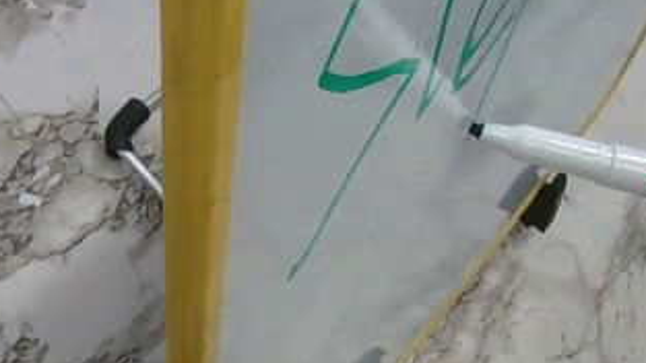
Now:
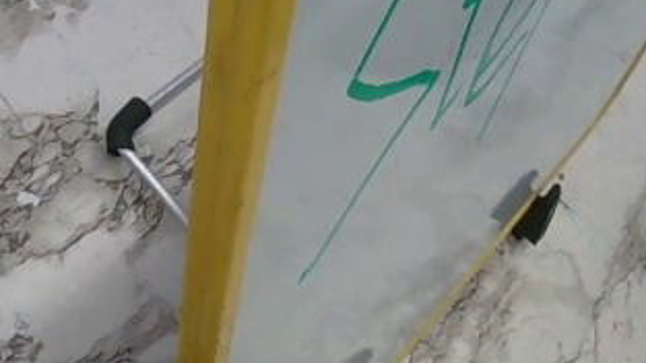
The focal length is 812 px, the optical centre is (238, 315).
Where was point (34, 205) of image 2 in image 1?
[36, 206]
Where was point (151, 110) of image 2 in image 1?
[149, 110]
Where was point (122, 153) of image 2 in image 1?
[121, 154]
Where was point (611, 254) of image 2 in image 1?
[612, 245]
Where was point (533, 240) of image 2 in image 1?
[541, 228]
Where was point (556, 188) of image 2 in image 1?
[562, 176]
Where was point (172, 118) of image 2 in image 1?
hidden
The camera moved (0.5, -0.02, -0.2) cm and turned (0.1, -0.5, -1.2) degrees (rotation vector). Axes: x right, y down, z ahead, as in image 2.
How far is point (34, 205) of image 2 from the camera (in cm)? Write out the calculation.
Match in image 1: (36, 206)
Lens distortion: small
With the camera's turn undone = (36, 206) rotated by (-0.1, 0.5, 1.2) degrees = (46, 204)
Parallax in x = 46 - 34 = 12 px
Pixels from centre = 46 - 238 = -192 px
Depth = (focal length * move right - pixels from centre * move ahead) / parallax = (812 * 0.5 - (-192) * (-0.2)) / 12 = (406 - 38.4) / 12 = 367.6 / 12 = 30.6 cm
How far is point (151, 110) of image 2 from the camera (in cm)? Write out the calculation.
Match in image 1: (149, 110)
Lens distortion: small
With the camera's turn undone = (149, 110) rotated by (-0.1, 0.5, 1.2) degrees = (160, 110)
Parallax in x = 160 - 151 = 9 px, too small to triangulate
Depth by eye ≈ 34.0 cm
